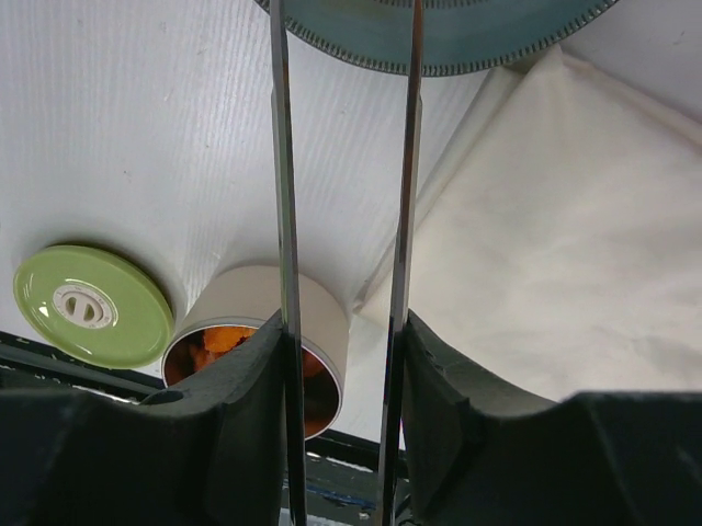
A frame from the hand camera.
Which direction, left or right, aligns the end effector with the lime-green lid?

left

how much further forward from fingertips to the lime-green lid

92 millimetres

